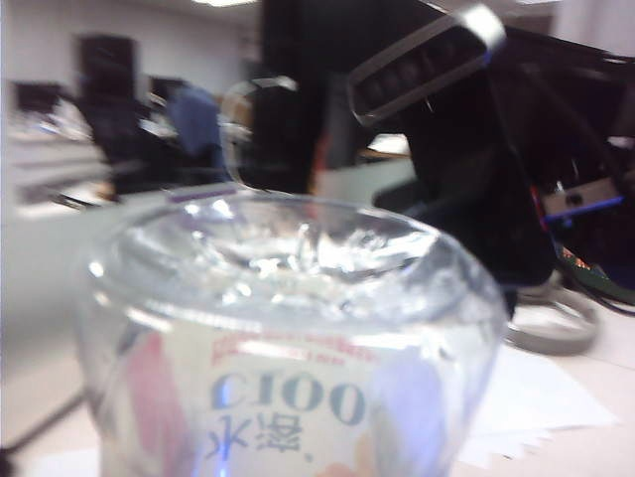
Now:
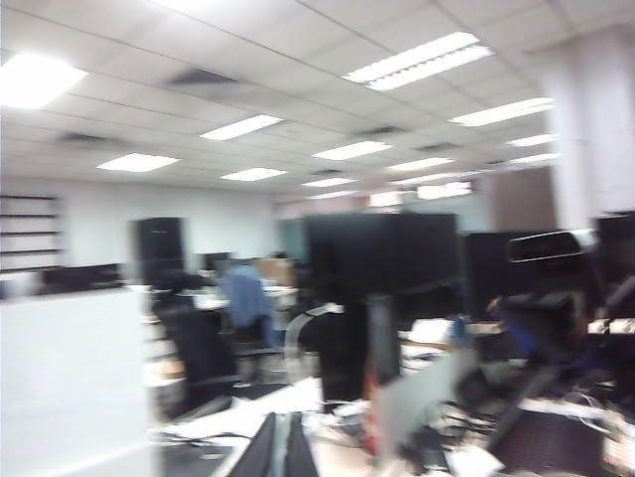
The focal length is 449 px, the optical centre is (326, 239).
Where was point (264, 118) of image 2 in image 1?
out of view
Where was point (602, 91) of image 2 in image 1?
out of view
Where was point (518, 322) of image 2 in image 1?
moved
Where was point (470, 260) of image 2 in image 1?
hidden
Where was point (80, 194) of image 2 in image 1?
out of view
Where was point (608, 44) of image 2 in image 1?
out of view
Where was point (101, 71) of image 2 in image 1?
out of view
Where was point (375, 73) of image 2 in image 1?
out of view
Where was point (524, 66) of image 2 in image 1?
out of view
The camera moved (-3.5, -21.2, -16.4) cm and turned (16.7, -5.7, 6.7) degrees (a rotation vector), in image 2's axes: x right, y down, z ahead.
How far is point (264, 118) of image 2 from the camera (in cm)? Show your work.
Same point in image 1: out of view, so can't triangulate
Estimated depth ≈ 392.5 cm
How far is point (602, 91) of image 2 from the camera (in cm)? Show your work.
Same point in image 1: out of view, so can't triangulate
Estimated depth ≈ 295.3 cm
